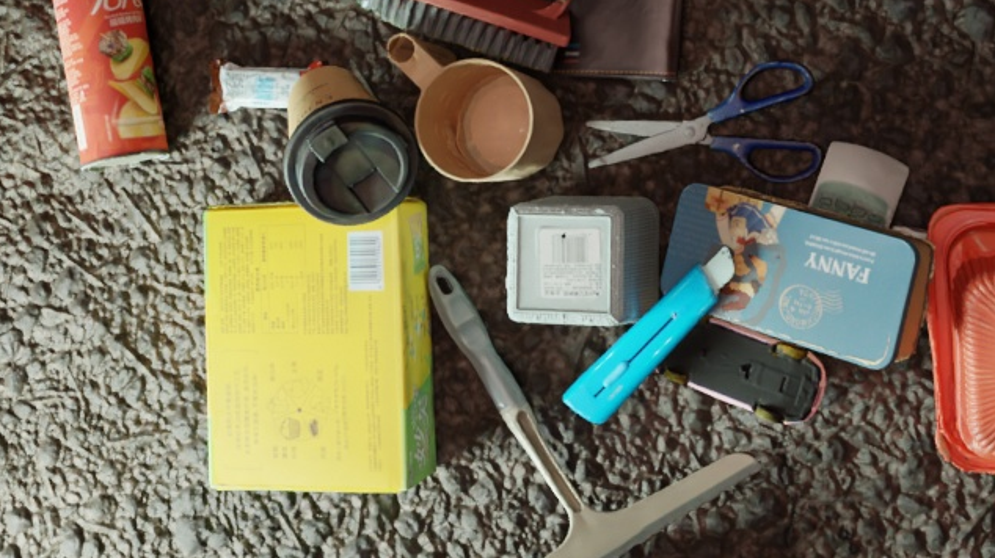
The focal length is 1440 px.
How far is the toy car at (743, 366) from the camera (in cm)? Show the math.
Opposite edges: (676, 347), (818, 407)
True size across the view ≈ 10.6 cm
Size in the image = √((818 - 676)² + (407 - 347)²) = 154 px
Distance = focal length · true size / size in the image = 1440 · 10.6 / 154 = 99.1 cm
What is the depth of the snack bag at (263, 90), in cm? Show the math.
Opposite edges: (212, 66), (302, 74)
True size across the view ≈ 7.0 cm
Size in the image = √((302 - 212)² + (74 - 66)²) = 90 px
Distance = focal length · true size / size in the image = 1440 · 7.0 / 90 = 112.0 cm
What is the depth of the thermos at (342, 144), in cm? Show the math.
Opposite edges: (342, 67), (342, 225)
True size across the view ≈ 11.3 cm
Size in the image = 225 - 67 = 158 px
Distance = focal length · true size / size in the image = 1440 · 11.3 / 158 = 103.0 cm
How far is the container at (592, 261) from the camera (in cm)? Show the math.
Opposite edges: (506, 263), (659, 263)
True size across the view ≈ 10.6 cm
Size in the image = 659 - 506 = 153 px
Distance = focal length · true size / size in the image = 1440 · 10.6 / 153 = 99.8 cm
